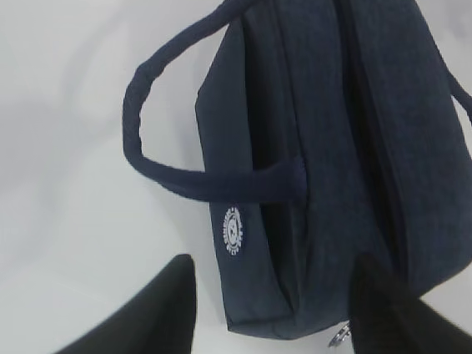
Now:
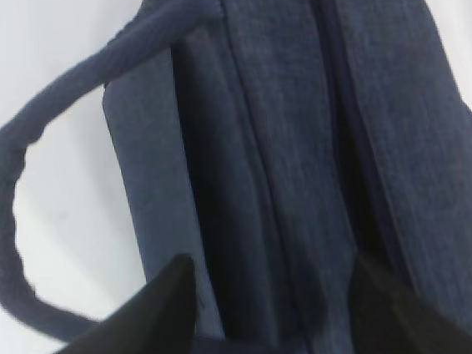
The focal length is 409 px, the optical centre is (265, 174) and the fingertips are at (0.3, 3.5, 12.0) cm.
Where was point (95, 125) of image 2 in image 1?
[189, 131]
